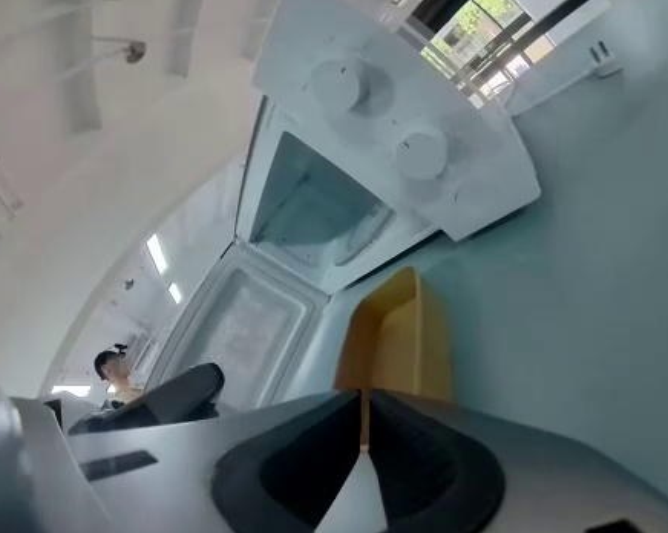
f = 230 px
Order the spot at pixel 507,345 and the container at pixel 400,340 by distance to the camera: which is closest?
spot at pixel 507,345
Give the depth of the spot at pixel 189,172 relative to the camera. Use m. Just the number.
2.322
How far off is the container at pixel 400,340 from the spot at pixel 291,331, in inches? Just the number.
11.2
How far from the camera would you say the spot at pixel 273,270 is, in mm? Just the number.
475
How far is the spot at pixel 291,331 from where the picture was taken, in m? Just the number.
0.463
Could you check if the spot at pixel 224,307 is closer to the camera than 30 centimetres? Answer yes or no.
no
